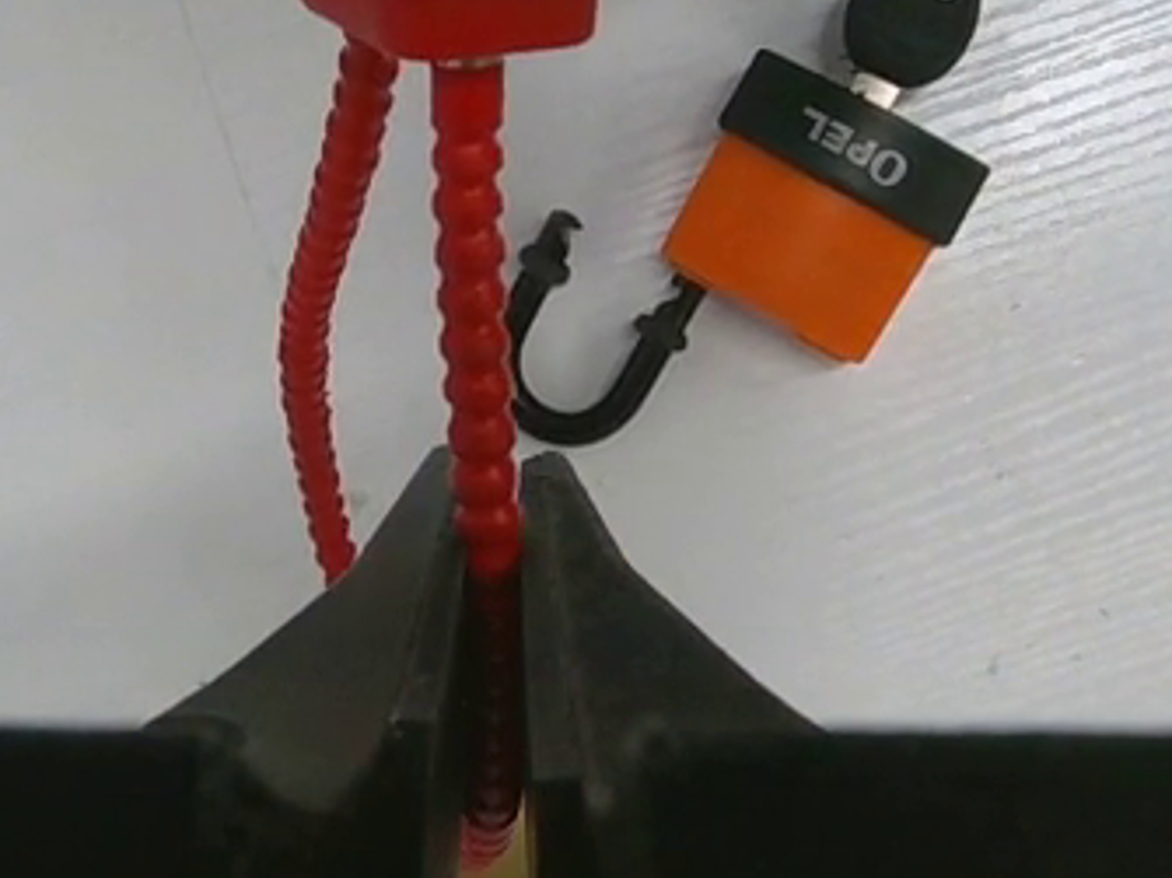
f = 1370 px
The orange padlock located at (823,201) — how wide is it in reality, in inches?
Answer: 1.6 in
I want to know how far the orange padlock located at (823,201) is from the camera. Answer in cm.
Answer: 23.6 cm
